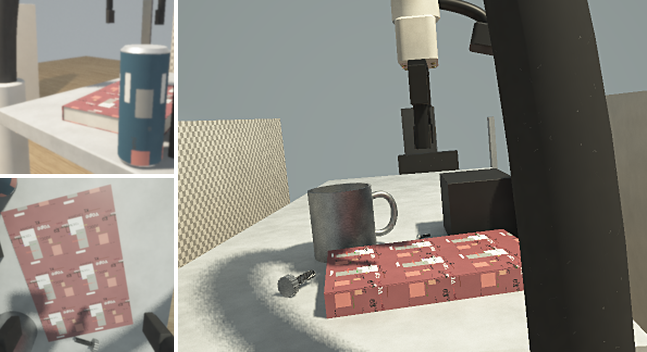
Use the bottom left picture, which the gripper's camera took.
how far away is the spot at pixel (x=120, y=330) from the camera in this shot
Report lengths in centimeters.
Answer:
30.2 cm.
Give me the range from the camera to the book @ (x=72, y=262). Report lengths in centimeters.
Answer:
Roughly 22.9 cm from the viewpoint.
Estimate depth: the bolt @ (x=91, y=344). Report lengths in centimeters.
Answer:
The bolt @ (x=91, y=344) sits about 28.9 cm away.
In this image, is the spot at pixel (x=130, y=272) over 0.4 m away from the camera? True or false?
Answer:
false
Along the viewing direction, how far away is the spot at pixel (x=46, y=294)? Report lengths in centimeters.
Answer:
I'd estimate 24.1 cm.
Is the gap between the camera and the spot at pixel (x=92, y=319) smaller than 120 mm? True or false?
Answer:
false
